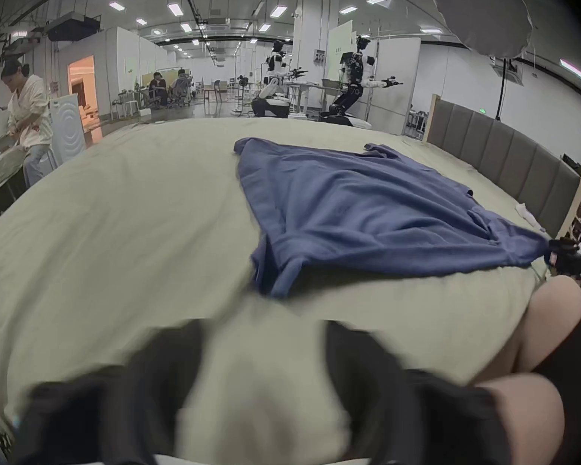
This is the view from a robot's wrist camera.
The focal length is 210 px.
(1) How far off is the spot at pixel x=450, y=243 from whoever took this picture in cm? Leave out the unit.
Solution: 26
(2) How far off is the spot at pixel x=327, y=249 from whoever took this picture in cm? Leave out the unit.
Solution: 20
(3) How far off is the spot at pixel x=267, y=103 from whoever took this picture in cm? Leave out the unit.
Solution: 347
